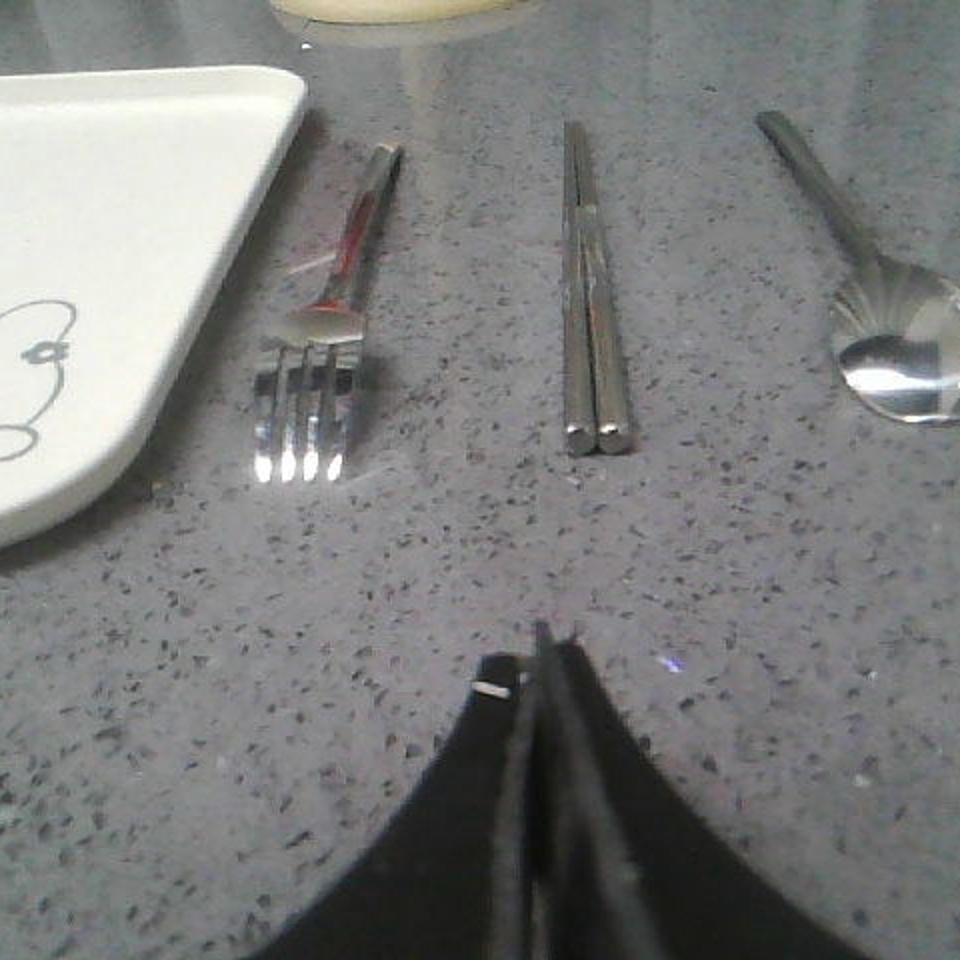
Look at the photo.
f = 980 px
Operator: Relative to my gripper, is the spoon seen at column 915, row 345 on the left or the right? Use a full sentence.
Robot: Relative to the end effector, the spoon seen at column 915, row 345 falls on the right.
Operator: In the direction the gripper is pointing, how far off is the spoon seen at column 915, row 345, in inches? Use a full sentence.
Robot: Along the gripper's pointing direction, the spoon seen at column 915, row 345 lies ahead of the fingertips by 5.1 inches.
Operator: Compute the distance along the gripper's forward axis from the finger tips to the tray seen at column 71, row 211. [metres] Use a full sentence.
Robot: In the gripper's forward direction, the gap from the tips to the tray seen at column 71, row 211 measures 0.223 metres.
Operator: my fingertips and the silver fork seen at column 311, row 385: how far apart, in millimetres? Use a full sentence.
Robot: Right now, the silver fork seen at column 311, row 385 is 133 millimetres from the gripper tips.
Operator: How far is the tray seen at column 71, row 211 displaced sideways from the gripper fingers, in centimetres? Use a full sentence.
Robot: Lining my fingers up with the tray seen at column 71, row 211 takes a sideways move of 14.7 centimetres to the left.
